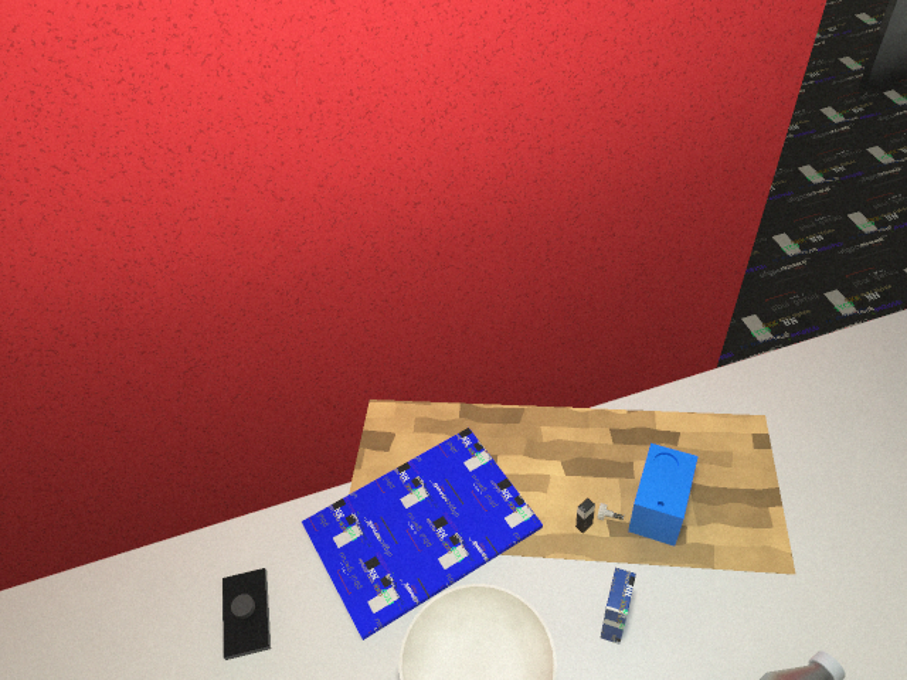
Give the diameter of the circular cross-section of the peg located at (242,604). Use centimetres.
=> 2.5 centimetres.
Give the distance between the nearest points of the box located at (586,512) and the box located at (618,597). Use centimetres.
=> 8.0 centimetres.
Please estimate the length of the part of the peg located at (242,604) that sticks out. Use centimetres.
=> 0.9 centimetres.
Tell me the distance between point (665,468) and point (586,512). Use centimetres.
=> 10.3 centimetres.
